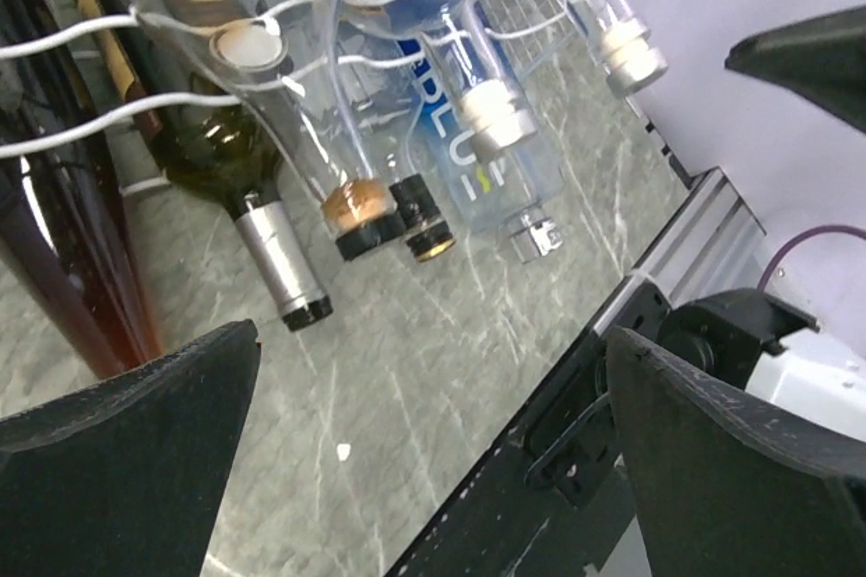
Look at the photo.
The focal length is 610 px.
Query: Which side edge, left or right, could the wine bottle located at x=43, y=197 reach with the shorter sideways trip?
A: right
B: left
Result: B
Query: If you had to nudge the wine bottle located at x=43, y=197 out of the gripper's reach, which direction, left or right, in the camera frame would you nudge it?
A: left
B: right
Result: A
